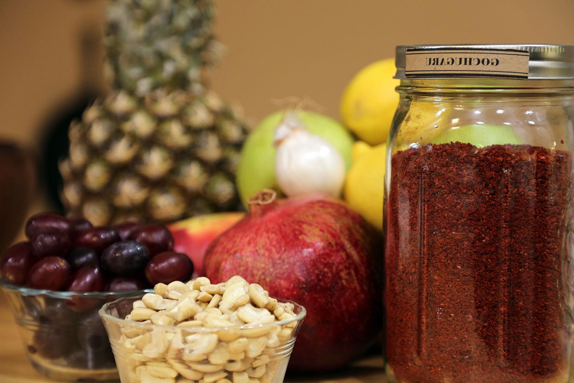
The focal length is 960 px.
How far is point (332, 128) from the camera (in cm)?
67.8
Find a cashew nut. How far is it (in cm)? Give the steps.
Position in the image: (206, 367)
Opposite edges: (189, 365), (222, 368)
Size in pixels = sqrt((222 - 189)^2 + (368 - 365)^2) = 33 px
Physical size: about 1.6 cm
Distance = focal length * physical size / size in pixels = 960 * 1.6 / 33 = 46.5 cm
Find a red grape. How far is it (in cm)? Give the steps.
Position in the image: (125, 258)
Opposite edges: (102, 262), (149, 253)
Size in pixels = sqrt((149 - 102)^2 + (262 - 253)^2) = 48 px
Physical size: about 2.6 cm
Distance = focal length * physical size / size in pixels = 960 * 2.6 / 48 = 52.0 cm
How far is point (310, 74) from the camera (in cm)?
85.0
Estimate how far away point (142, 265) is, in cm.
53.2
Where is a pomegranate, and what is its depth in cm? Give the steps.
Position in the image: (309, 271)
Opposite edges: (248, 202), (372, 340)
Size in pixels = sqrt((372 - 248)^2 + (340 - 202)^2) = 186 px
Physical size: about 10.5 cm
Distance = focal length * physical size / size in pixels = 960 * 10.5 / 186 = 54.2 cm
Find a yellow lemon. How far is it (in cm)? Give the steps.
Position in the image: (367, 182)
Opposite edges: (364, 142), (367, 220)
Size in pixels = sqrt((367 - 364)^2 + (220 - 142)^2) = 78 px
Physical size: about 4.9 cm
Distance = focal length * physical size / size in pixels = 960 * 4.9 / 78 = 60.3 cm
